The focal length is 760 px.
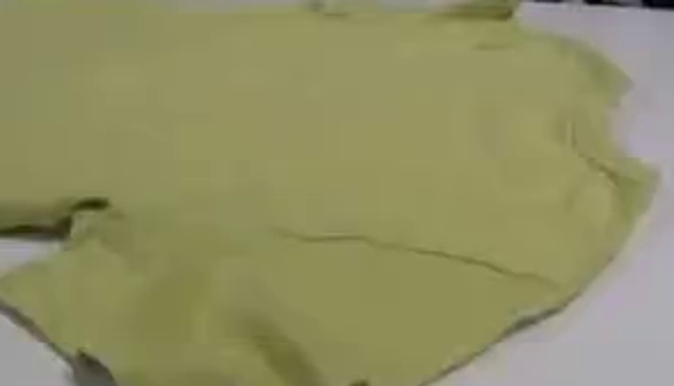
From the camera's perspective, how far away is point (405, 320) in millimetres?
263

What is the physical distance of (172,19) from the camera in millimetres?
617

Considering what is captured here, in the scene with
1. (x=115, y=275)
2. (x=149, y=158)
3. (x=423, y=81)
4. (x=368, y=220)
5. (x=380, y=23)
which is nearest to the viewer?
(x=115, y=275)

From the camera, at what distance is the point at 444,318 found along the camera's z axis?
26.5 centimetres

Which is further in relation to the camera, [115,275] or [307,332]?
[115,275]

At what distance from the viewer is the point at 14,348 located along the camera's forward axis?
0.252 meters

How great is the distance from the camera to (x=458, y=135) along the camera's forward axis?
41.5 centimetres

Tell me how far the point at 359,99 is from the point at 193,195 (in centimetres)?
15.6

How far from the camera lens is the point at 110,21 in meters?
0.605

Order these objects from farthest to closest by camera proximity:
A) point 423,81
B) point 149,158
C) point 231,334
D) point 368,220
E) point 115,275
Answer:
point 423,81, point 149,158, point 368,220, point 115,275, point 231,334

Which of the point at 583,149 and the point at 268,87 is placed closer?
the point at 583,149

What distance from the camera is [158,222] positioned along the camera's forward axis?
31.9 cm

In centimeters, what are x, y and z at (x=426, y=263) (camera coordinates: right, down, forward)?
(3.4, 2.8, 29.4)

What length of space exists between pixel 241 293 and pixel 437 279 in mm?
75

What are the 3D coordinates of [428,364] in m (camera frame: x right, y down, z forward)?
(0.030, 0.056, 0.247)

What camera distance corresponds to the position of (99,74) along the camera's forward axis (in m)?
0.496

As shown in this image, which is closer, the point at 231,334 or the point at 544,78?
the point at 231,334

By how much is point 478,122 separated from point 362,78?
9.7 cm

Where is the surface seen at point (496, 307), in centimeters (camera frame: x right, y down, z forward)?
(5.7, 4.1, 27.3)

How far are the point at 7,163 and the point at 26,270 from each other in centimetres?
10.4

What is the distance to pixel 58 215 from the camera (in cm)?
32.1

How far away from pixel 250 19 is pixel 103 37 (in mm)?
118

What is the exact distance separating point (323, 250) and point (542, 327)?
0.088 metres
